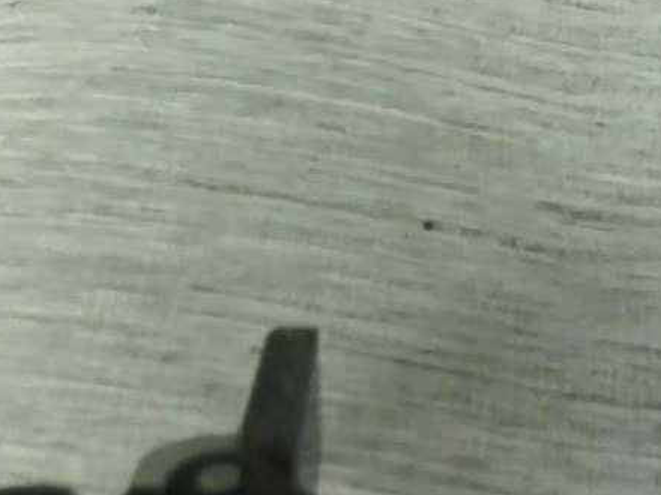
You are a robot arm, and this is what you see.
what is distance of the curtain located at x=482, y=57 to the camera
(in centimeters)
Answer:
I'd say 19.9 cm.
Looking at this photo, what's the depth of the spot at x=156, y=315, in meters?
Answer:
Approximately 0.178 m.
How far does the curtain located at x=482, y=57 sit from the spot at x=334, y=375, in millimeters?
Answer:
Close to 66 mm.
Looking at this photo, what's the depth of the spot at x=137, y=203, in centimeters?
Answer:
18.4 cm.
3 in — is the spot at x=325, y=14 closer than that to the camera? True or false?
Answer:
false
